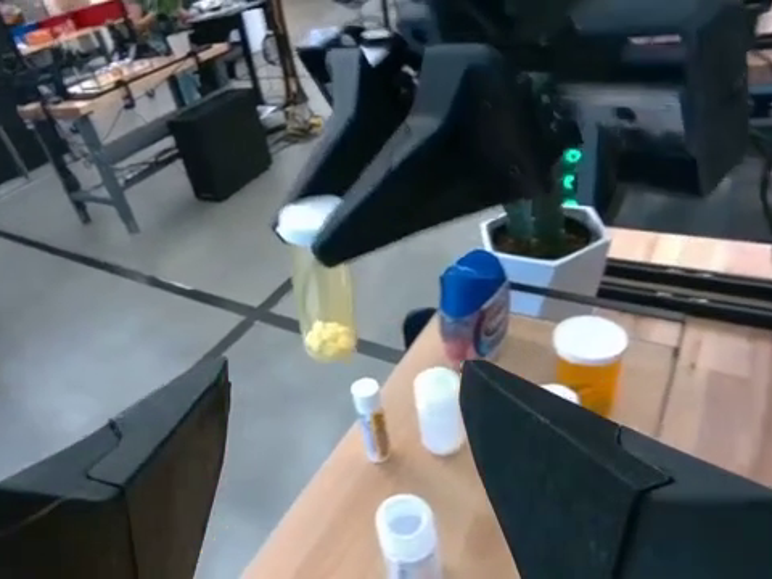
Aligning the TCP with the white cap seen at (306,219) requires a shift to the left.
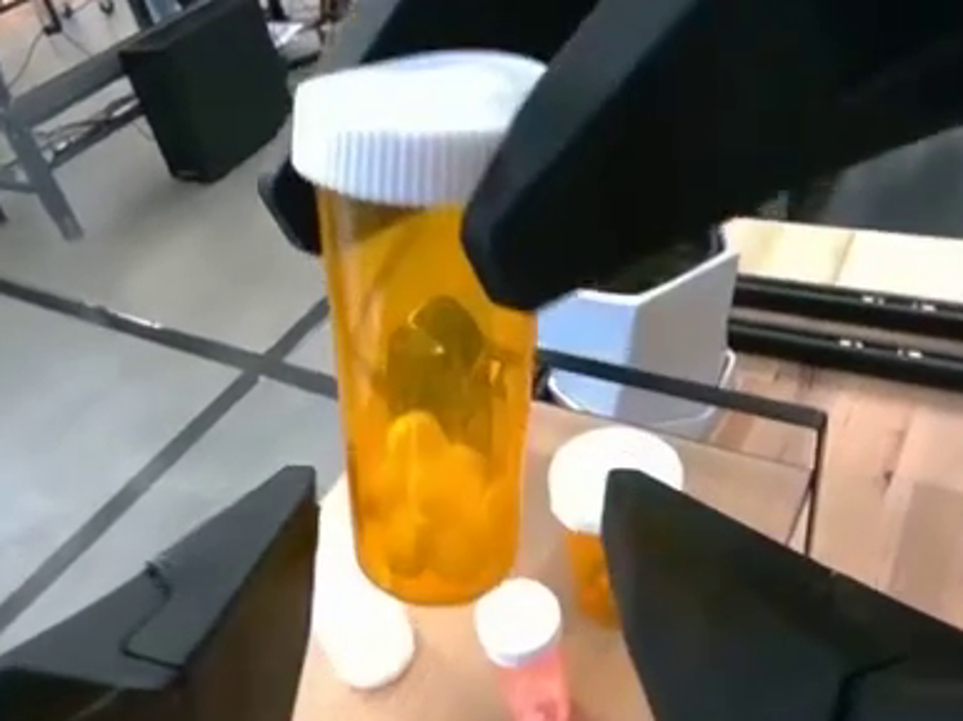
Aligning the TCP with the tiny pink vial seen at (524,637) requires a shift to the right.
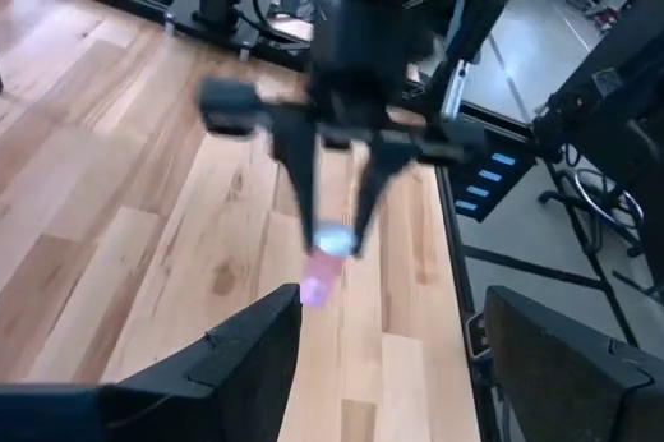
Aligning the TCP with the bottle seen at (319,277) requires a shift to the left.
